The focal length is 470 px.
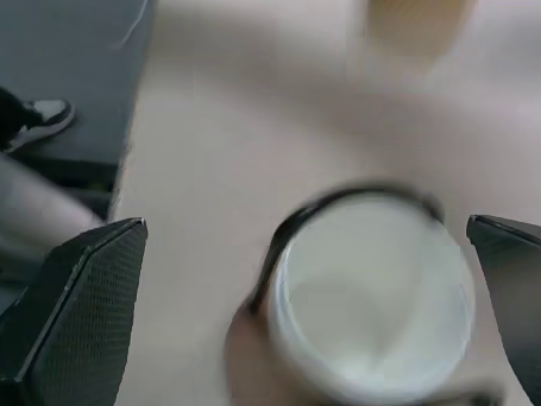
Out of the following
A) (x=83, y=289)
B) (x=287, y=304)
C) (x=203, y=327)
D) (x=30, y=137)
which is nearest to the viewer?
(x=83, y=289)

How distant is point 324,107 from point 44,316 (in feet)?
0.994

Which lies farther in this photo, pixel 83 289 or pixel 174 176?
pixel 174 176

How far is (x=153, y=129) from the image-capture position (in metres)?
0.321

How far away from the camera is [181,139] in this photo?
320 millimetres

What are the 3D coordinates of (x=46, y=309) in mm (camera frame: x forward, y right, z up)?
(64, -31, -15)

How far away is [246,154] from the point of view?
0.320m

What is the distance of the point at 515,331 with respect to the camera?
0.086 metres

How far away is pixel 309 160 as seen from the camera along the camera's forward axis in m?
0.321

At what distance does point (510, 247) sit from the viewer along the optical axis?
8.8 cm

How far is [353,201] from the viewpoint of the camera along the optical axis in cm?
17.2

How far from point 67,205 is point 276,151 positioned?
0.795 ft

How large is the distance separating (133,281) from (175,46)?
300mm

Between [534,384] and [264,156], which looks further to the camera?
[264,156]

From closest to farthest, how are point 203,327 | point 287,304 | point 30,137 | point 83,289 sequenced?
point 83,289
point 287,304
point 203,327
point 30,137

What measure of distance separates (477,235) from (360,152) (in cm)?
23.2

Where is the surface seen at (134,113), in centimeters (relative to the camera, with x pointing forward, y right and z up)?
(32.8, -9.6, 6.4)

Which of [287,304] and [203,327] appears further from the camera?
[203,327]

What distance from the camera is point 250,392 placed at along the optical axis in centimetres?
24.5

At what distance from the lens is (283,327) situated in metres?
0.177

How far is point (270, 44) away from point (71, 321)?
1.108 ft

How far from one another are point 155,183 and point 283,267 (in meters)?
0.156

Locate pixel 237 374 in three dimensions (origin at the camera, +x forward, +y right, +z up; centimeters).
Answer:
(24.8, -1.8, -9.0)
